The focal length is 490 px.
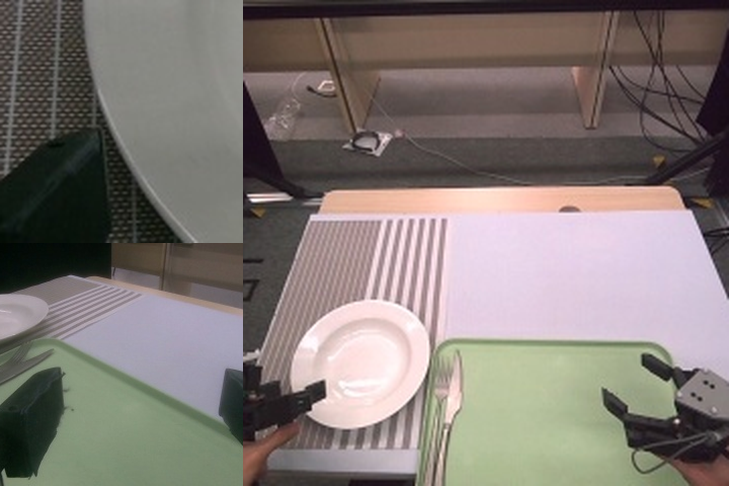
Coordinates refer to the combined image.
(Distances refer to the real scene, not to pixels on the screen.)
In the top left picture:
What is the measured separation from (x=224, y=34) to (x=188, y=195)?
0.065m

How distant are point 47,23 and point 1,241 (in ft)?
0.403

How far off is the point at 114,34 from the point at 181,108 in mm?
28

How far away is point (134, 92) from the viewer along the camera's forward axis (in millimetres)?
136

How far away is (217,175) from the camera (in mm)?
132

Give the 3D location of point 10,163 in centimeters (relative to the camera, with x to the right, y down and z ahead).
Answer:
(-3.2, 1.3, 16.1)

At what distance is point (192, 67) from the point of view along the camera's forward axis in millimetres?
148

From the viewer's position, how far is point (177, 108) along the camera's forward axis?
5.44 inches

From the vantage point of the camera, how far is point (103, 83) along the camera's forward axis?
0.135 meters

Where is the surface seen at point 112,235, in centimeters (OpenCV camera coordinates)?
(-0.2, 3.5, 15.5)

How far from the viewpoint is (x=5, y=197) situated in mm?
76

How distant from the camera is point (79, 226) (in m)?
0.086

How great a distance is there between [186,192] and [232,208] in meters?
0.014

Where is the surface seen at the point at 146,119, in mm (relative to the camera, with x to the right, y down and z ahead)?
(7, -1, 133)

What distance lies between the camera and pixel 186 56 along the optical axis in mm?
148

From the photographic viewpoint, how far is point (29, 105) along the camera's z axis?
16.9 centimetres
